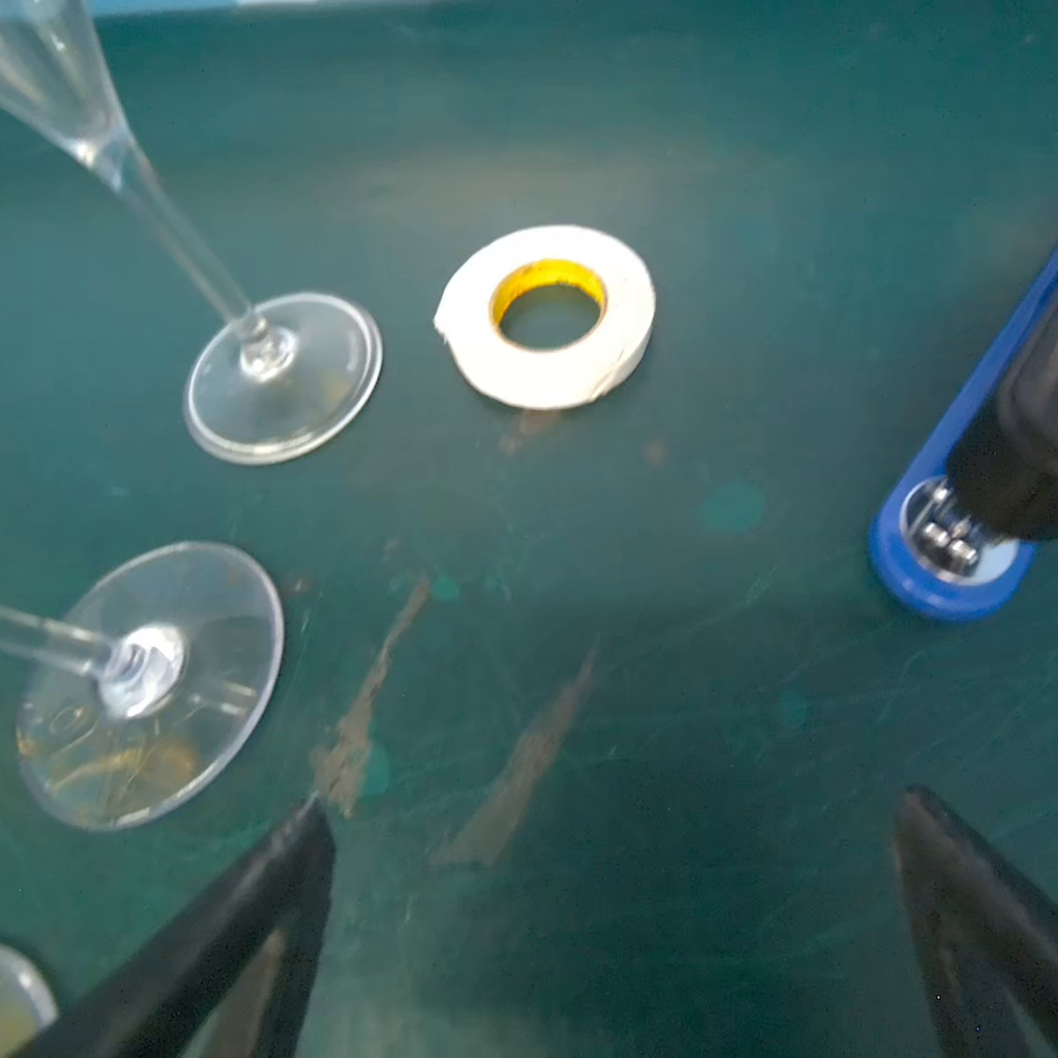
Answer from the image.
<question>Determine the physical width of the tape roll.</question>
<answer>7.3 centimeters</answer>
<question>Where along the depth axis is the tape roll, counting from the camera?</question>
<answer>21.5 centimeters</answer>
